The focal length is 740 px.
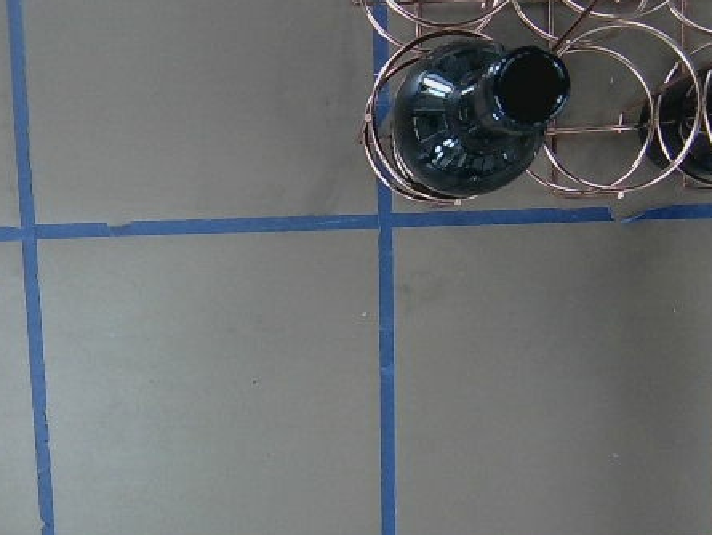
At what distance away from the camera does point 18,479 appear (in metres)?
0.514

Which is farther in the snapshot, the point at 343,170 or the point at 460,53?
the point at 343,170

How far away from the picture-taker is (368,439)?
0.521 meters

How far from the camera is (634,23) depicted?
0.464 meters

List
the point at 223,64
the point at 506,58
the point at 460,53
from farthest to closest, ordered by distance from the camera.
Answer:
the point at 223,64, the point at 460,53, the point at 506,58

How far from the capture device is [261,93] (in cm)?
49.9

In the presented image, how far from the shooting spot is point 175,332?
0.510 m

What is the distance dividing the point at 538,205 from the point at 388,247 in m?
0.106

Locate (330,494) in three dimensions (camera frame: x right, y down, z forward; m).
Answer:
(-0.018, 0.162, 0.523)

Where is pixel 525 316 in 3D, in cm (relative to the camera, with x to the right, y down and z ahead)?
(11.7, 3.4, 51.7)

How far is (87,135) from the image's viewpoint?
0.497 meters

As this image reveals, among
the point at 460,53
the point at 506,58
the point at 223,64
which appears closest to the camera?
the point at 506,58

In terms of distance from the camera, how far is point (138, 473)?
0.517 m

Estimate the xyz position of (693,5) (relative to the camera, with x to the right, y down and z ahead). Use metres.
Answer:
(0.223, -0.173, 0.505)

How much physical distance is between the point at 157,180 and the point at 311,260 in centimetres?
11.8

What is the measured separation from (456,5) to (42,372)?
37.8cm

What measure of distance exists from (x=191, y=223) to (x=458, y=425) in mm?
234

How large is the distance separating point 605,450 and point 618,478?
0.073ft

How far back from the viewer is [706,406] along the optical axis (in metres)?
0.526

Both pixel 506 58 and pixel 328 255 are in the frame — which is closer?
pixel 506 58

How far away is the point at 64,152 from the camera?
49.7cm

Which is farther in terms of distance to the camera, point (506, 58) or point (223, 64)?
point (223, 64)

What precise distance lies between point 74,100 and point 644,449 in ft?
1.518
